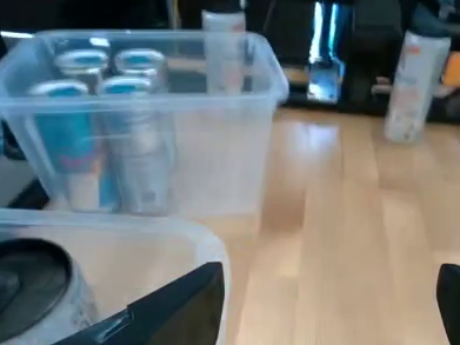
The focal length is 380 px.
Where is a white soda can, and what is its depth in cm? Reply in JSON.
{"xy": [424, 57], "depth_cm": 49.6}
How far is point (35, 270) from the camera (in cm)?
16.4
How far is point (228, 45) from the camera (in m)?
0.466
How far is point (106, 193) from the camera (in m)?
0.395
